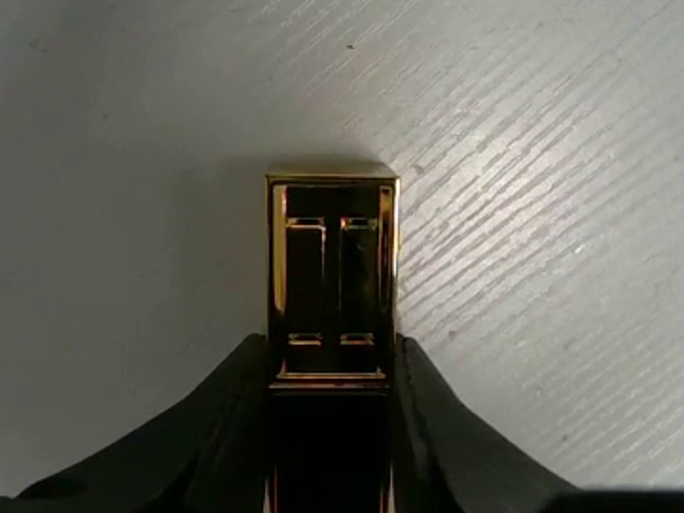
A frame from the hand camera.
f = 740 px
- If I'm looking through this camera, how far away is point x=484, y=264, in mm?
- That's 150 mm.
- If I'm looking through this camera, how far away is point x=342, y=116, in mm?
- Roughly 142 mm.
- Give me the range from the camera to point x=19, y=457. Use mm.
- Somewhere near 150 mm.
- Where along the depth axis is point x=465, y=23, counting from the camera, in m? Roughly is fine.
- 0.14 m or so.
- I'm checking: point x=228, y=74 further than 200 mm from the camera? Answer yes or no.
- no
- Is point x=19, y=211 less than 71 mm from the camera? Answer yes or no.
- no
